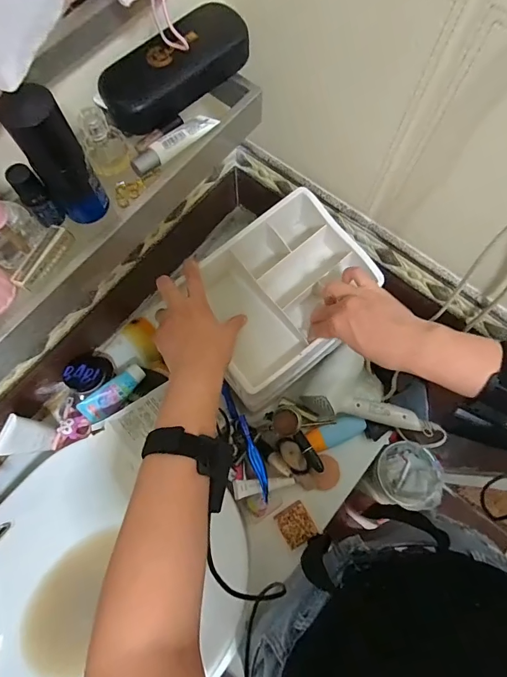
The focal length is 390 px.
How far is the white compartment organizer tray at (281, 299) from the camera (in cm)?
52.4
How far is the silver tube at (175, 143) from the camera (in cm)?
38.2
